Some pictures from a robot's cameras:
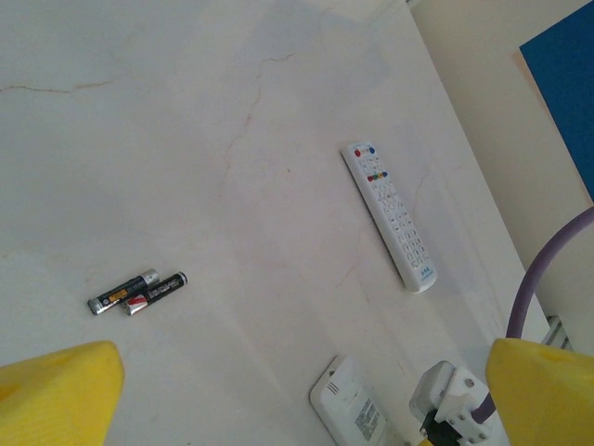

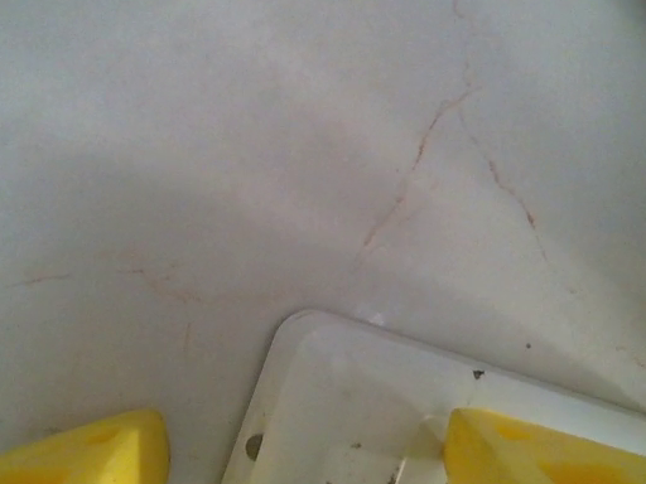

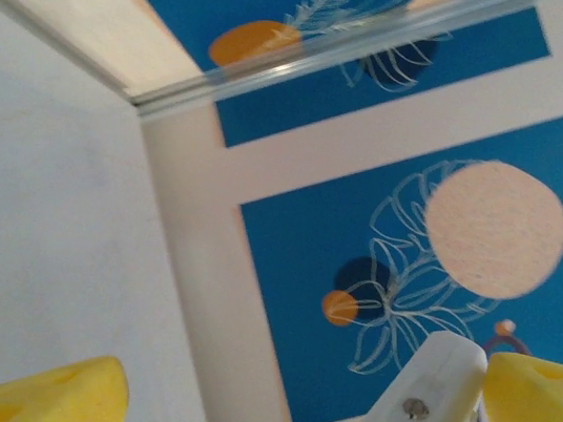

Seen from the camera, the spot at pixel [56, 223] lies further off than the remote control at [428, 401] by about fourteen inches.
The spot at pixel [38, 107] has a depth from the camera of nineteen inches.
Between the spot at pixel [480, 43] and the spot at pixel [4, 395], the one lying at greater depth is the spot at pixel [480, 43].
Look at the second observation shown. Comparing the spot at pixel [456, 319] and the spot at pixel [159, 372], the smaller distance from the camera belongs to the spot at pixel [159, 372].
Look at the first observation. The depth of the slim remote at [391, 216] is sixteen inches.
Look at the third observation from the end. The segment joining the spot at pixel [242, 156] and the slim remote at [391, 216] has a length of seven inches.
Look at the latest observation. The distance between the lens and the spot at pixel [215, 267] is thirty inches.
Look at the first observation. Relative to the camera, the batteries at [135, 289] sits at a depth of nine inches.
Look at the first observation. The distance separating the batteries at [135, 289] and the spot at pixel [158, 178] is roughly three inches.
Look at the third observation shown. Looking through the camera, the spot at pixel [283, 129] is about thirty-one inches away.
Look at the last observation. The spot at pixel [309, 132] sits thirty inches from the camera.
